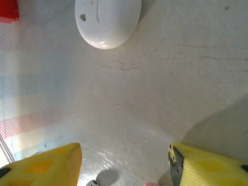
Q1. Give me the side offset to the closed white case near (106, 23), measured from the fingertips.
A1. My estimate is 1.1 centimetres to the left.

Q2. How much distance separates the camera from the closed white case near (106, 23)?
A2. Looks like 8.6 centimetres.

